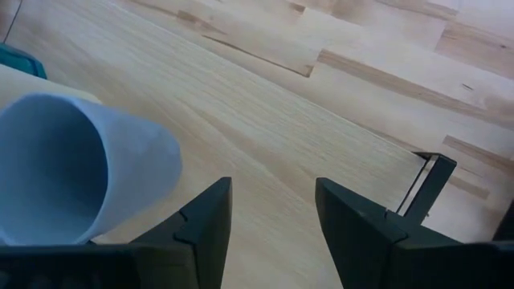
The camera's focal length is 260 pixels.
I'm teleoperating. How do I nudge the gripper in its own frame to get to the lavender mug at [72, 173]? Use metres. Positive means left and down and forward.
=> 0.144, 0.031, 0.073
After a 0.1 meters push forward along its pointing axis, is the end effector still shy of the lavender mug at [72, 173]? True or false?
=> false
